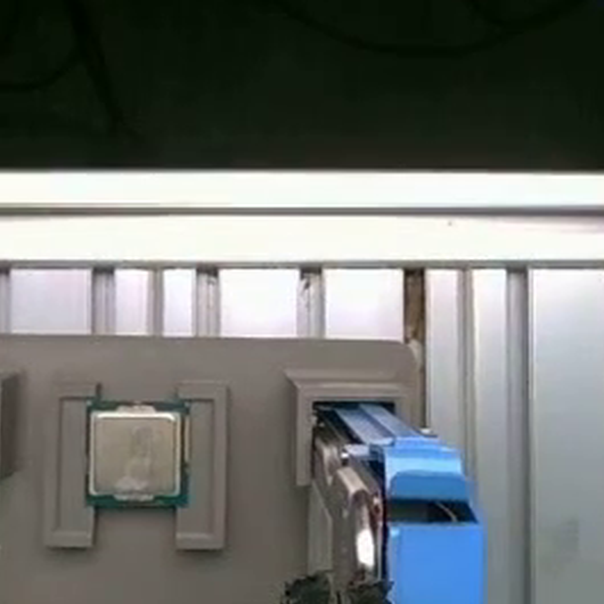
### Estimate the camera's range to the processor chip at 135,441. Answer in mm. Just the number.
323

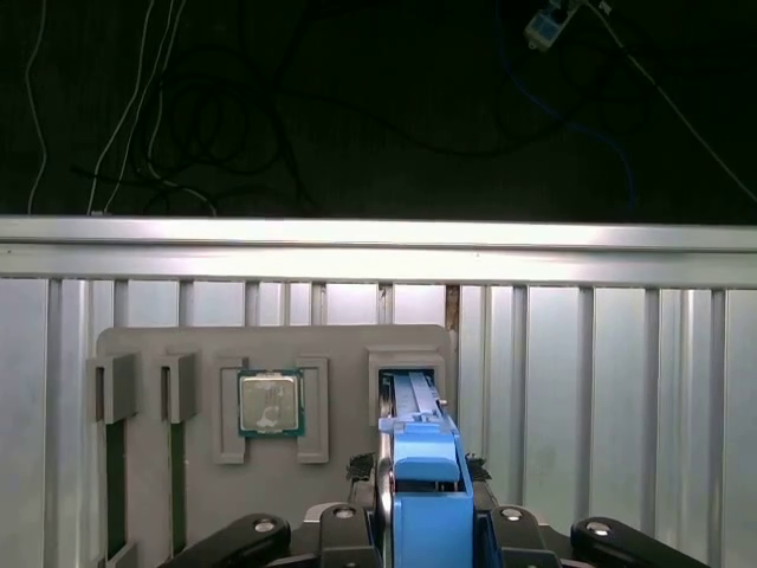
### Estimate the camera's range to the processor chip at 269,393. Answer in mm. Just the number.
259

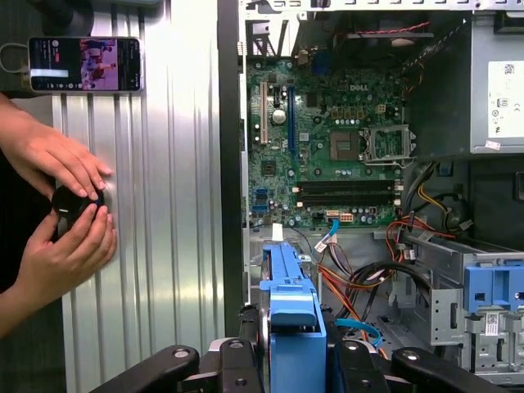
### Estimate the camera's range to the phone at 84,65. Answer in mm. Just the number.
467

